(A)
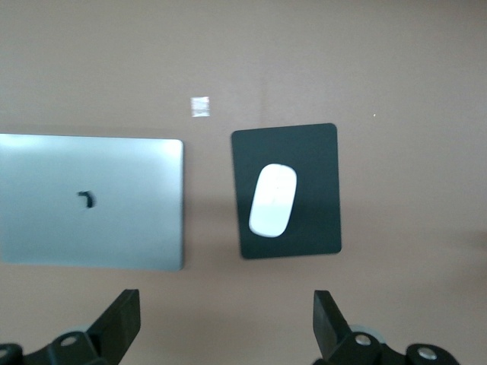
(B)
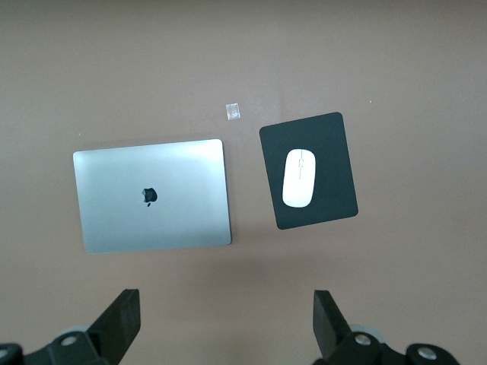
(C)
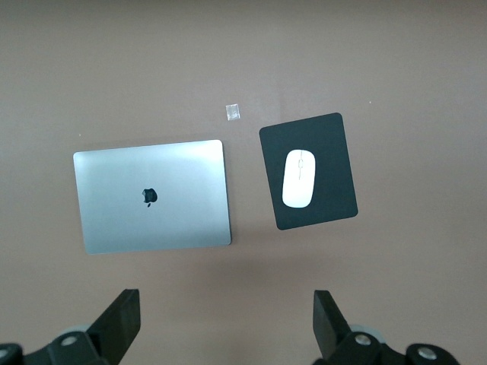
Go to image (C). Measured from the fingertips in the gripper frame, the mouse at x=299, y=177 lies 4.5in to the right, 1.6in up and 16.7in forward.
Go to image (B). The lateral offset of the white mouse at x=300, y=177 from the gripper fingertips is 4.6in to the right.
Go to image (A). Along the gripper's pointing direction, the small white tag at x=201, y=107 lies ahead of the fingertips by 11.9in.
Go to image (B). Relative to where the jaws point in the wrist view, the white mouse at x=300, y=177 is 1.6in up.
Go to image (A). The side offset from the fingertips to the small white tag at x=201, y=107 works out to 2.3in to the left.
